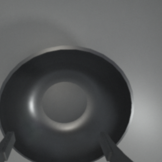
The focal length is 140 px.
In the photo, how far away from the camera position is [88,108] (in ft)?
0.59

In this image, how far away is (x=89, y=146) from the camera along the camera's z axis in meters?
0.17

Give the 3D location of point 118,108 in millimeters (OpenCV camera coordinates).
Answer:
(45, 32, 160)

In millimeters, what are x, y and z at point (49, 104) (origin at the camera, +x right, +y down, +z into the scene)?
(-40, 30, 169)

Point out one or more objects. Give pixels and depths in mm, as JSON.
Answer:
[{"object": "bowl", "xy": [65, 105], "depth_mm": 173}]

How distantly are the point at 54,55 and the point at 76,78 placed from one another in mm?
47

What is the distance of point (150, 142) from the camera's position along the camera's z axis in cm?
23.0

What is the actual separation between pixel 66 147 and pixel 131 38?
0.549ft

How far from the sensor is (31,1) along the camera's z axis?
13.6cm

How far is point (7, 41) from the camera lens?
0.469 ft

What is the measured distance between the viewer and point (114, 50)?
169 millimetres

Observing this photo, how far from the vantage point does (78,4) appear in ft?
0.48

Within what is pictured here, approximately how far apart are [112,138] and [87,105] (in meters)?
0.05

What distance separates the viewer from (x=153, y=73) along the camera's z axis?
189 millimetres
